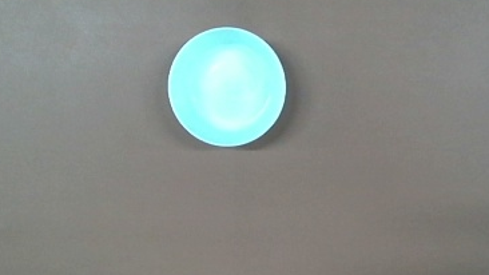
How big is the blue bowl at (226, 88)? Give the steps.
Real size ≈ 12.3 cm
Opposite edges: (185, 129), (269, 45)
Apparent size = sqrt((269 - 185)^2 + (129 - 45)^2) = 119 px
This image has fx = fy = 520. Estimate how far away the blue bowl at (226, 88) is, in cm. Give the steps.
Depth = focal length * real size / apparent size = 520 * 12.3 / 119 = 53.7 cm
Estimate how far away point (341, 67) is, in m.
0.558
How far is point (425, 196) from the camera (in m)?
0.577
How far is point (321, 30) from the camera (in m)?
0.552
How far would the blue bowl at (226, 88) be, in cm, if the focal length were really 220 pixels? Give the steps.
Depth = focal length * real size / apparent size = 220 * 12.3 / 119 = 22.7 cm
